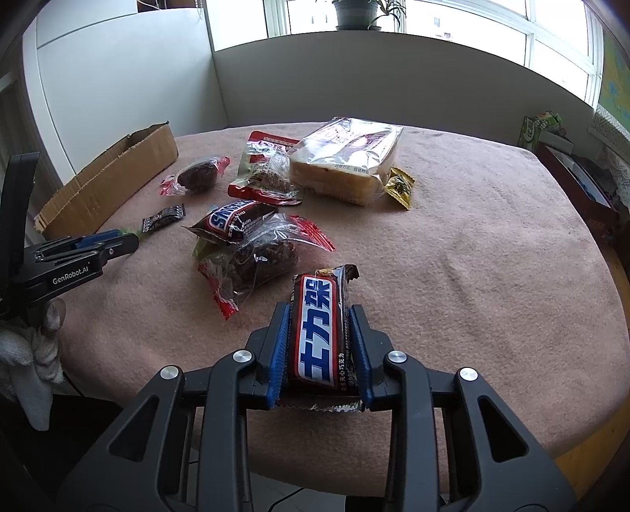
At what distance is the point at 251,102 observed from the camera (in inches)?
28.63

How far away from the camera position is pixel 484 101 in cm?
53.4

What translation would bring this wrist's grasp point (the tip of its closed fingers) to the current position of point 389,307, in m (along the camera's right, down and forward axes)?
(0.041, -0.003, 0.003)

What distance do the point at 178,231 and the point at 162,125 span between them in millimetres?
237

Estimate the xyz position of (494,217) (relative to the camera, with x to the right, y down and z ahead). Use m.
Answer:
(0.164, -0.028, 0.178)

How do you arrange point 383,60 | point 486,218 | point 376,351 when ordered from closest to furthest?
point 376,351 < point 486,218 < point 383,60

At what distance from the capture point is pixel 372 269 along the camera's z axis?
0.501 feet

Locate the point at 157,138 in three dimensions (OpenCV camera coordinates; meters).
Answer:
(-0.231, -0.161, 0.271)

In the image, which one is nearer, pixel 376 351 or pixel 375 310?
pixel 376 351

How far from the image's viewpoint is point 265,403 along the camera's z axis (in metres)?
0.063

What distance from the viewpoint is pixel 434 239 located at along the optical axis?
165 millimetres

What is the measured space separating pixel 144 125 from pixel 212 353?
62.1cm

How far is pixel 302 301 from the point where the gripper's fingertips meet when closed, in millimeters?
22

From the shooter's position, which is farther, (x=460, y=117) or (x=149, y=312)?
(x=460, y=117)

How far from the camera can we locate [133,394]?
9.8 cm

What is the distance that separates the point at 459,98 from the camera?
22.14 inches

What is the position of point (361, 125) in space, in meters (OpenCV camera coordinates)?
(0.048, -0.130, 0.229)

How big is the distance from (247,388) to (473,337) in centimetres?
12.2

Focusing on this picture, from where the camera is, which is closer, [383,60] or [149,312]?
[149,312]

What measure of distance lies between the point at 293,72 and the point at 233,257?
0.754m

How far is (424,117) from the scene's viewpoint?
0.649 metres

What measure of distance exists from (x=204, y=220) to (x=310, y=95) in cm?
72.3

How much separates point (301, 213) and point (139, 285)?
15.1 cm

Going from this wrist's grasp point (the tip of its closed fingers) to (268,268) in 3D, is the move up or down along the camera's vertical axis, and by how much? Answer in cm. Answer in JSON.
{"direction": "up", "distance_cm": 2.5}

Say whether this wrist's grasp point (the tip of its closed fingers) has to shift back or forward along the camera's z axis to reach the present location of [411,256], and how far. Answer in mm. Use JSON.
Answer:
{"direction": "forward", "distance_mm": 27}

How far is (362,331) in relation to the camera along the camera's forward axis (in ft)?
0.303

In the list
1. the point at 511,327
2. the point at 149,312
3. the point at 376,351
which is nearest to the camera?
the point at 376,351
